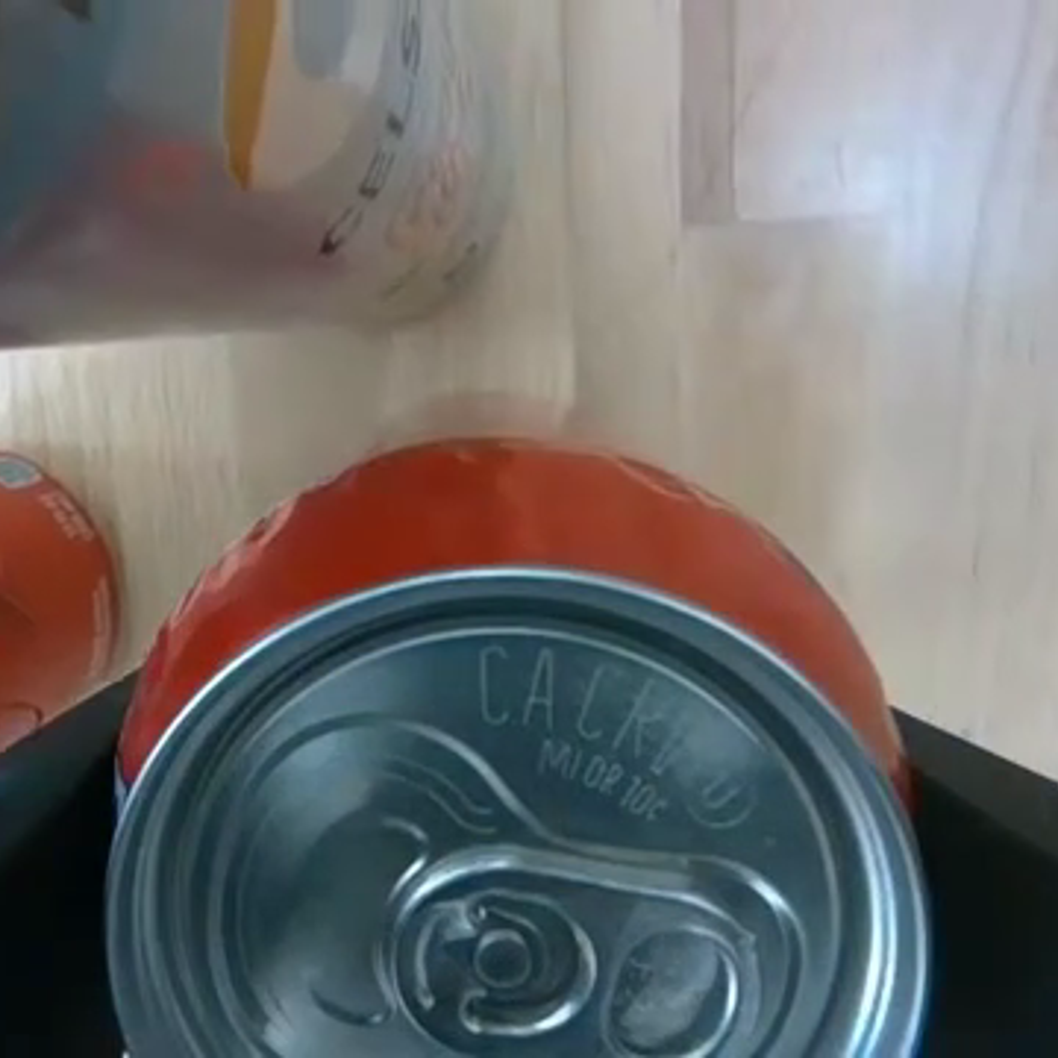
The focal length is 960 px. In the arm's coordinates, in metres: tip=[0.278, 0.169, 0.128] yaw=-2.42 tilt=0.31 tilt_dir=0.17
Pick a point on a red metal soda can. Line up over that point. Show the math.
Red metal soda can: at (515, 794)
Spot straight below the gripper: (478, 703)
Offset right in the picture ≈ 0.010 m
Offset up in the picture ≈ 0.006 m, ignoring height (the point only appears below the landing spot because of the viewpoint)
Picture right, in the arm's axes = (cos(yaw), sin(yaw)) = (cos(-2.42), sin(-2.42)) = (-0.751, -0.661)
Picture up, in the arm's axes = (-sin(yaw), cos(yaw)) = (0.661, -0.751)
Move = offset right · picture right + offset up · picture up = 0.010 · (-0.751, -0.661) + 0.006 · (0.661, -0.751) = (-0.004, -0.011) m
Target = tip + move = (0.278, 0.169) + (-0.004, -0.011) = (0.274, 0.158) m
Distance to move = √((-0.004)² + (-0.011)²) = 0.012 m
Lined up to begin with (within 0.02 m)? 0.012 < 0.02, so yes
